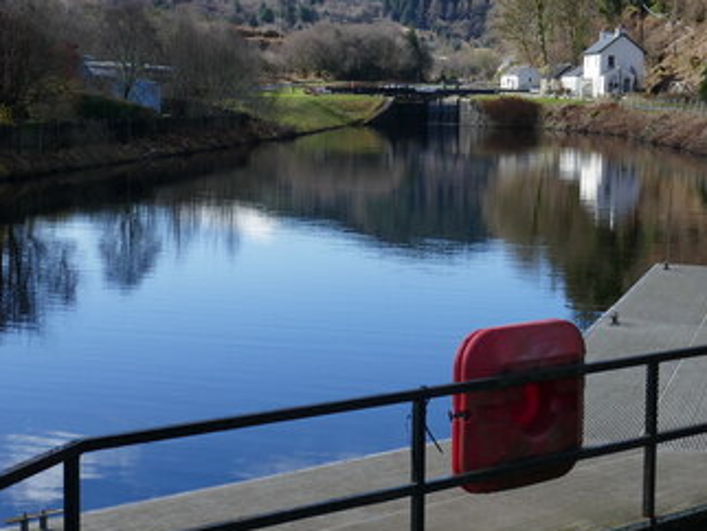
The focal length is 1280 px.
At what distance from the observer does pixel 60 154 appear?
183 ft

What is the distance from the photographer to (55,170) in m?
54.1

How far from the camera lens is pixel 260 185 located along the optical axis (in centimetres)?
5056

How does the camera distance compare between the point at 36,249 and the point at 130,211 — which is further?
the point at 130,211

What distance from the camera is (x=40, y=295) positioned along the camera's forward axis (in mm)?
25109

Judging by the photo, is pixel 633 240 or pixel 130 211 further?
pixel 130 211

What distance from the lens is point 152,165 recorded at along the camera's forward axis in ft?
200

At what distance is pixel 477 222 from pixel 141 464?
25.5 metres

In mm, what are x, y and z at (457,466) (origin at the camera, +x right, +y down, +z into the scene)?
(647, 1243, 8104)

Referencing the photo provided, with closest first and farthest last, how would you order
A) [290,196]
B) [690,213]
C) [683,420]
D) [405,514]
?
1. [405,514]
2. [683,420]
3. [690,213]
4. [290,196]

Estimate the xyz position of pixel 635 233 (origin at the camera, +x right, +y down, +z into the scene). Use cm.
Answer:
(749, -86, 3424)

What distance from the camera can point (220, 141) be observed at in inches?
2969

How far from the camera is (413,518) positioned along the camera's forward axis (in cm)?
734

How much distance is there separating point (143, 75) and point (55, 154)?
69.1 feet

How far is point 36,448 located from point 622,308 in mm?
8495

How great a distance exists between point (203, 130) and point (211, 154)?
16.6 ft

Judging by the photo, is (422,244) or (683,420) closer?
(683,420)

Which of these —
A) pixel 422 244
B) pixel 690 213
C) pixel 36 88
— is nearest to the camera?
pixel 422 244

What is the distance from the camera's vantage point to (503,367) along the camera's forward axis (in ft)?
26.6

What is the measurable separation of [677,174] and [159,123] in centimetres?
2821

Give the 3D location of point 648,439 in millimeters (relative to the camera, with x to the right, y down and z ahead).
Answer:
(1853, 1090, 8194)

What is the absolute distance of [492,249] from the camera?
32.1m

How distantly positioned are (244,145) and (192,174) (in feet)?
73.9
